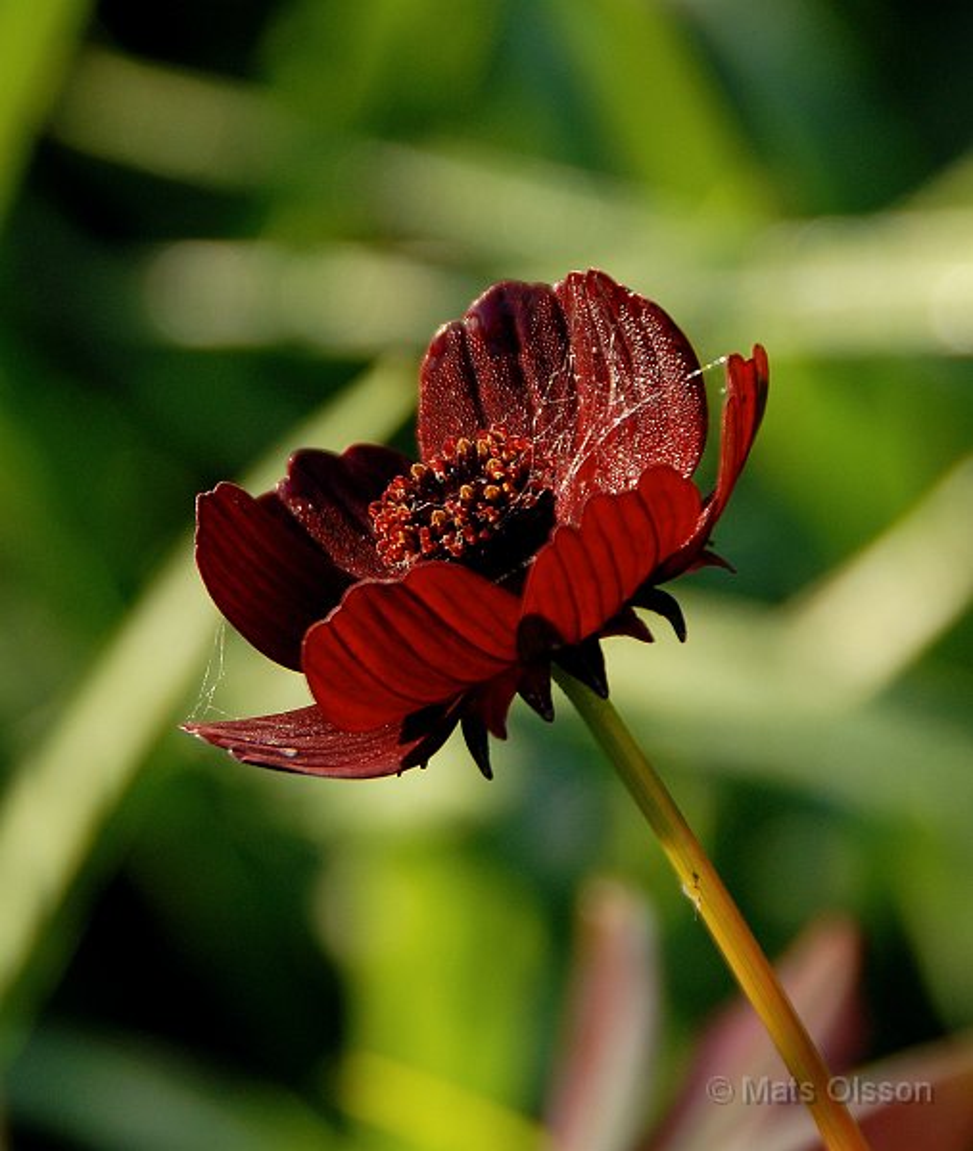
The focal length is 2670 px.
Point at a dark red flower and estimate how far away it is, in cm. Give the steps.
Location: (476, 530)
Edge pixels: (217, 743), (759, 352)
Span in pixels = sqrt((759 - 217)^2 + (743 - 352)^2) = 668 px
Physical span: about 4.1 cm
Distance from the camera = focal length * physical span / span in pixels = 2670 * 4.1 / 668 = 16.4 cm
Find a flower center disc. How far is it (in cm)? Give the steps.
Location: (469, 507)
Edge pixels: (375, 532), (549, 482)
Span in pixels = sqrt((549 - 375)^2 + (532 - 482)^2) = 181 px
Physical span: about 1.2 cm
Distance from the camera = focal length * physical span / span in pixels = 2670 * 1.2 / 181 = 17.7 cm
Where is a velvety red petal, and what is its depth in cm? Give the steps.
Location: (626, 390)
Edge pixels: (618, 284), (632, 486)
Span in pixels = sqrt((632 - 618)^2 + (486 - 284)^2) = 202 px
Physical span: about 1.3 cm
Distance from the camera = focal length * physical span / span in pixels = 2670 * 1.3 / 202 = 17.2 cm
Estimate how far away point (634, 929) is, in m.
0.235
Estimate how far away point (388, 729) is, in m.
0.156
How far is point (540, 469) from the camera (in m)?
0.179
